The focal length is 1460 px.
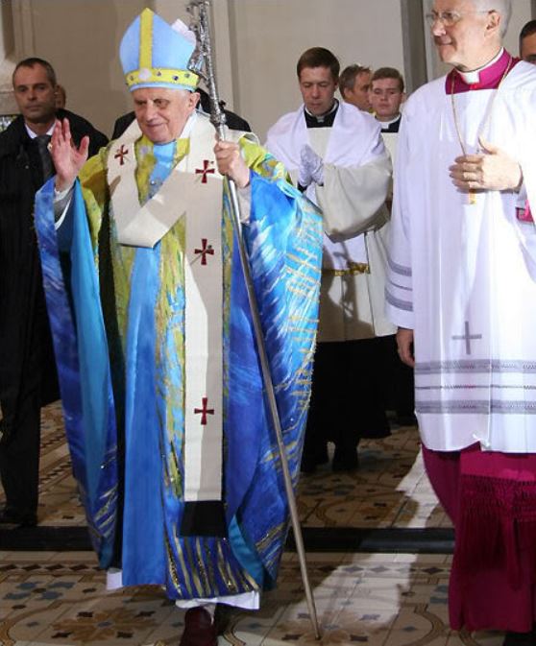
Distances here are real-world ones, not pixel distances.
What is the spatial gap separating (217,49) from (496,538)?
23.5ft

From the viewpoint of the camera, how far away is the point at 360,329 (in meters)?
7.02

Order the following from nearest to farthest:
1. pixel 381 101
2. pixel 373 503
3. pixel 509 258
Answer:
pixel 509 258 → pixel 373 503 → pixel 381 101

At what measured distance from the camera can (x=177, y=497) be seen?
476cm

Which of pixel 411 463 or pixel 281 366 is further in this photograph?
pixel 411 463

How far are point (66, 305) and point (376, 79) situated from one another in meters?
4.19

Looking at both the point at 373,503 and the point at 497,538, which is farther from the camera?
the point at 373,503

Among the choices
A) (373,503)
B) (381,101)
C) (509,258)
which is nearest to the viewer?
(509,258)

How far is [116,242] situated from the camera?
483 cm

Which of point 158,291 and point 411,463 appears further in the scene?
point 411,463

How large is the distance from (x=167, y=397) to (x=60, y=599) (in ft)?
3.37

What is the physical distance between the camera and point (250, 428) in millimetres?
4730

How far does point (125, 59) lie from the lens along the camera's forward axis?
475cm

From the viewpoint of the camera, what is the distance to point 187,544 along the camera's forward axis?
473 centimetres

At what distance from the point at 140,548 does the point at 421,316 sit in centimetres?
122

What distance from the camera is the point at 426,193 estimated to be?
4434mm

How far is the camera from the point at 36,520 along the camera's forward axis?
20.8ft

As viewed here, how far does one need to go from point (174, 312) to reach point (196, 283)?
4.7 inches

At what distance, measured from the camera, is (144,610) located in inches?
201

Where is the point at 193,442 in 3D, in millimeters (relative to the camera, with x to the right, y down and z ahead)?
(-244, 390, 4773)

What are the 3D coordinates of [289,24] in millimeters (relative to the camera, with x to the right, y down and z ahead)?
(164, -2266, 11055)

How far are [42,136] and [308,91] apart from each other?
1.35 meters

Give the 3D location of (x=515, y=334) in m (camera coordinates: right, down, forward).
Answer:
(0.73, 0.03, 4.28)
